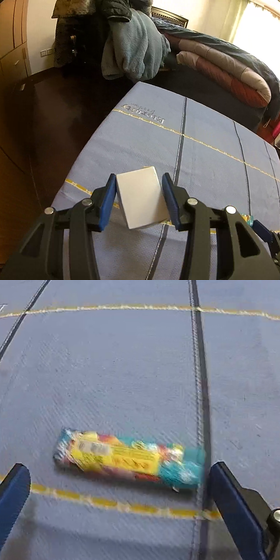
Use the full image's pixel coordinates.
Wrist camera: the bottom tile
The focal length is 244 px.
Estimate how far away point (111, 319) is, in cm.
19.8
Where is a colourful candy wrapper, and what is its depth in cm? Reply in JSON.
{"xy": [130, 461], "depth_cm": 11.9}
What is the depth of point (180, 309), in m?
0.191
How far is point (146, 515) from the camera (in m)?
0.113
